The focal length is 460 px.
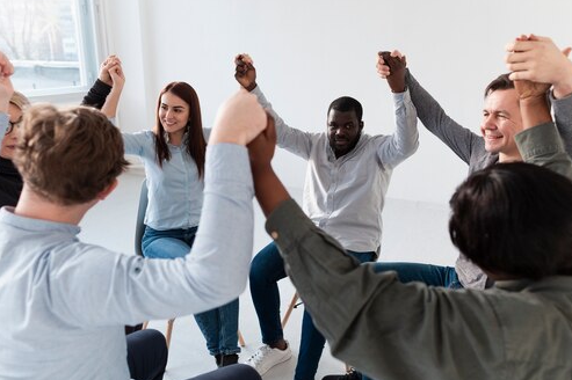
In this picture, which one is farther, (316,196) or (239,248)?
(316,196)

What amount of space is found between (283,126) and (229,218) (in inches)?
55.6

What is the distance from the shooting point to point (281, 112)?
4.46 metres

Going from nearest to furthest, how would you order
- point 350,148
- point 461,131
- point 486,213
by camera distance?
point 486,213 → point 461,131 → point 350,148

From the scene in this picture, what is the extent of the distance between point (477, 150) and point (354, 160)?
0.51 meters

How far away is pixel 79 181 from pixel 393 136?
4.34ft

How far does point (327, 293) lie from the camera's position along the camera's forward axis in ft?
2.25

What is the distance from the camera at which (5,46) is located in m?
4.00

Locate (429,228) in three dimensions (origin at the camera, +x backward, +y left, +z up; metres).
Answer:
(-3.64, -1.12, -0.30)

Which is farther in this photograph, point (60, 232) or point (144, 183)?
point (144, 183)

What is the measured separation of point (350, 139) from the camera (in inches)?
78.0

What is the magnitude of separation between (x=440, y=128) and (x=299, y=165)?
2.82 m

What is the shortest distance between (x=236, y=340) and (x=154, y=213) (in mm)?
649

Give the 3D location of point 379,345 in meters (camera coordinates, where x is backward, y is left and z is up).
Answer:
(-0.68, -0.14, -0.23)

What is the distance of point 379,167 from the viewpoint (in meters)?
1.97

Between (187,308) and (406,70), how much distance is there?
129cm

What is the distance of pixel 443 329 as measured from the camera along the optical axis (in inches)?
25.8

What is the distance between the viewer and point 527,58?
0.93 meters

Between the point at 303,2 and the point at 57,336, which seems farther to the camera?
the point at 303,2

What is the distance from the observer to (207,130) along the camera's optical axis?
2.24 m

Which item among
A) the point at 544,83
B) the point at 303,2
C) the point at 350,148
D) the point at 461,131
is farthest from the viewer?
the point at 303,2

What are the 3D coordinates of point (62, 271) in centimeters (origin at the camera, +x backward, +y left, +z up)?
(-77, 37, -14)

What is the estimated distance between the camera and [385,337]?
0.67 metres
